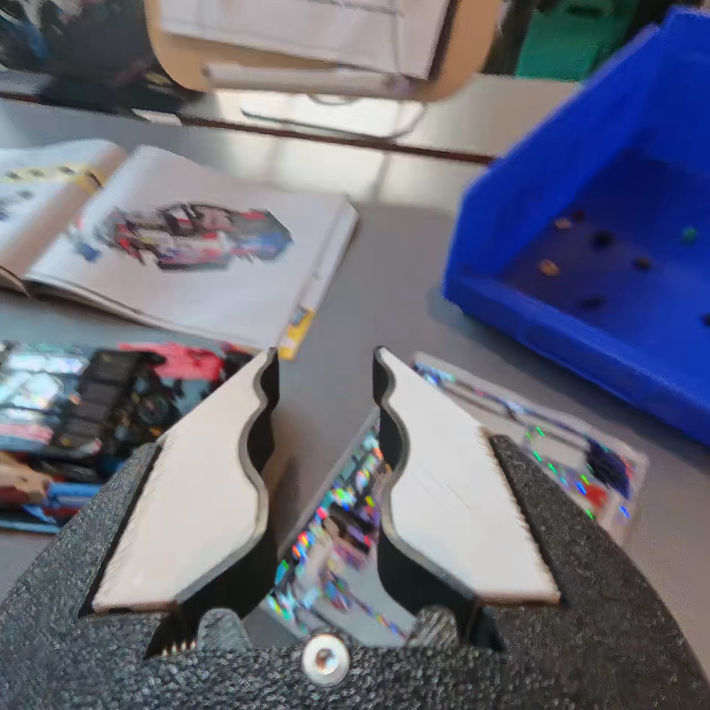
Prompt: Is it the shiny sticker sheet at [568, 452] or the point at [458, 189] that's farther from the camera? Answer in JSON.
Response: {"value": "point at [458, 189]"}

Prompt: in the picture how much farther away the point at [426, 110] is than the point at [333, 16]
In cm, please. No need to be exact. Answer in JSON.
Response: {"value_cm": 11}

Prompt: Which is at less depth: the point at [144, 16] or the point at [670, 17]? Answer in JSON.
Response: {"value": "point at [670, 17]"}

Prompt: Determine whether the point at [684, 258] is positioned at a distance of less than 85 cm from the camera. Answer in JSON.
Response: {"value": true}

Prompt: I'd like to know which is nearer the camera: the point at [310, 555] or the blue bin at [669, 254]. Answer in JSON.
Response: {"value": "point at [310, 555]"}

